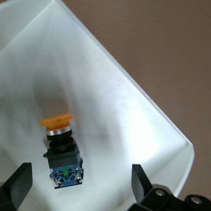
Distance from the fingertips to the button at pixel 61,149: 3.3 centimetres.
